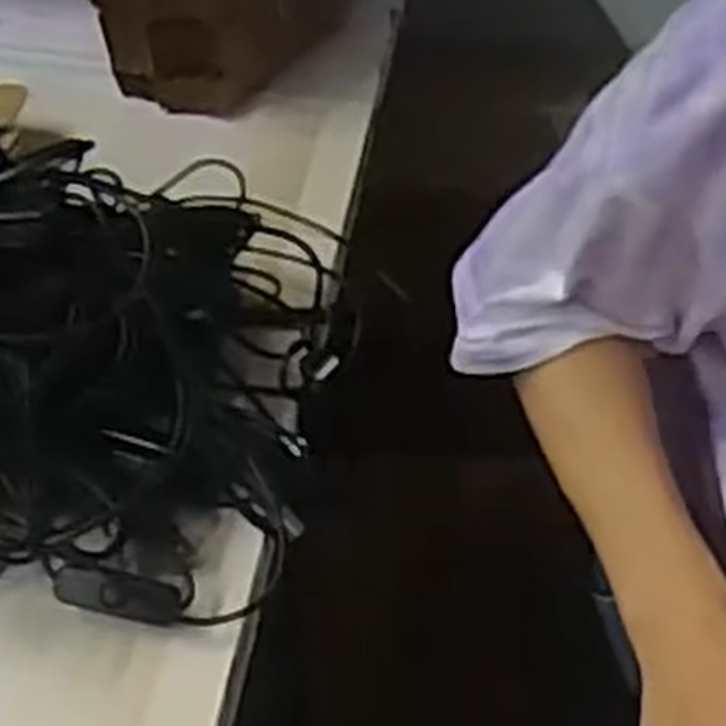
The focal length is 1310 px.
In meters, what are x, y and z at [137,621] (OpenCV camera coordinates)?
(-0.081, 0.093, 0.462)

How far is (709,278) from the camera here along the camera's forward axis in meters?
0.531

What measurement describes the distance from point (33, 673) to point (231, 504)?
10.1cm

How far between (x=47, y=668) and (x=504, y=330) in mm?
265

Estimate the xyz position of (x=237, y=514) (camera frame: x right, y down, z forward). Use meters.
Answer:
(-0.050, 0.060, 0.511)

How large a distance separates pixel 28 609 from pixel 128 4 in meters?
0.444

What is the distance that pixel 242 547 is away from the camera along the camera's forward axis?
19.67 inches

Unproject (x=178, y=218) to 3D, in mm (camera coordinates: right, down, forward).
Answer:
(-87, -67, 620)

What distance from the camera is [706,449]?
0.660 meters

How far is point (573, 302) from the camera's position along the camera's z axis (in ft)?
1.952

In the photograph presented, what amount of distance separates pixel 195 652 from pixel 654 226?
0.248 m

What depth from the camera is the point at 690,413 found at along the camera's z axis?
0.679 m

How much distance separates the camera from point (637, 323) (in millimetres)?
583

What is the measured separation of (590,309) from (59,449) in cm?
25.1

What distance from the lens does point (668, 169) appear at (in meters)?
0.494

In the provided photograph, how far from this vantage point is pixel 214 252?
630mm

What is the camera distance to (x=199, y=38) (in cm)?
78.0
